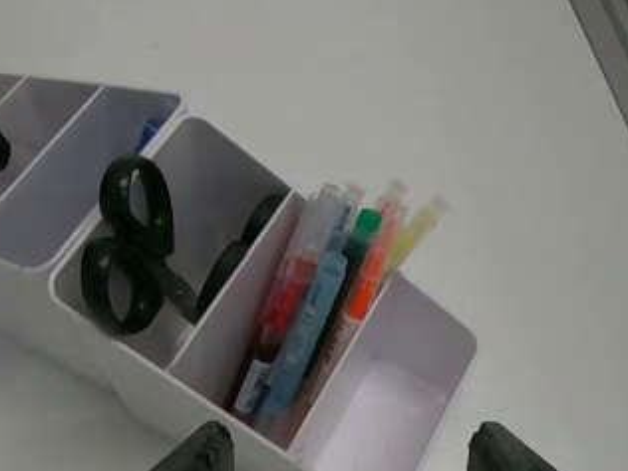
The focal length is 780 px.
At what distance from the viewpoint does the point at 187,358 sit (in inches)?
11.52

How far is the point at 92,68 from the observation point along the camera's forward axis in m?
0.504

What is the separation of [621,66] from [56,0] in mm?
379

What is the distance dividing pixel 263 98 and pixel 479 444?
39.1 cm

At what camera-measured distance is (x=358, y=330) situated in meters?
0.316

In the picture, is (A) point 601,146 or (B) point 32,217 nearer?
(B) point 32,217

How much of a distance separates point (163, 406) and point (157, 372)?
1.99 inches

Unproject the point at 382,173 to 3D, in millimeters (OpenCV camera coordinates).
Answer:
(41, -36, 468)

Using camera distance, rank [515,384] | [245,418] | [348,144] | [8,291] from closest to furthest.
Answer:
[8,291]
[245,418]
[515,384]
[348,144]

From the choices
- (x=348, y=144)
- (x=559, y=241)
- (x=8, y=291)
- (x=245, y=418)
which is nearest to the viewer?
(x=8, y=291)

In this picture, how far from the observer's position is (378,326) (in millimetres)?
370

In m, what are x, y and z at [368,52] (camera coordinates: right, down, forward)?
(0.036, -0.117, 0.518)

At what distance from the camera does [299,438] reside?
0.984 feet

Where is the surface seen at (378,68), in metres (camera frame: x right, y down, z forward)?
(0.042, -0.106, 0.511)

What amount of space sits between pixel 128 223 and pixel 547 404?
0.783 feet

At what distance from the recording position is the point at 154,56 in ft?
1.675

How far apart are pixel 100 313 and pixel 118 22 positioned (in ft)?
1.016

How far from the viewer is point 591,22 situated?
0.559 meters

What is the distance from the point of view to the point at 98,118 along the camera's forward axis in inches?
13.77

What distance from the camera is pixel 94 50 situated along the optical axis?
511 mm

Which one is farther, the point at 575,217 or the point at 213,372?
the point at 575,217

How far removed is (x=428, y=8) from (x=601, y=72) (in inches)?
4.83

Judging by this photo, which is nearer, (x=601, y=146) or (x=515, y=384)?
(x=515, y=384)
